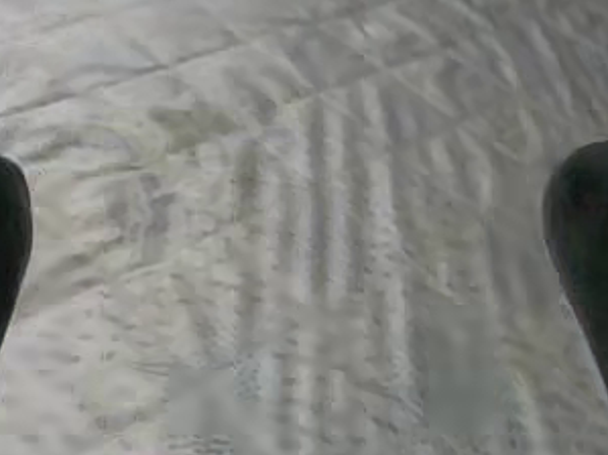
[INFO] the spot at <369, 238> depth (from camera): 64.0 cm.
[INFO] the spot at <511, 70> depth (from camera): 87.4 cm.
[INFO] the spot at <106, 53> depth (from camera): 73.8 cm.
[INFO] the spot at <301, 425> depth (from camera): 51.2 cm.
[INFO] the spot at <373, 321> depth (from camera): 58.3 cm.
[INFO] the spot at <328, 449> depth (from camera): 50.4 cm.
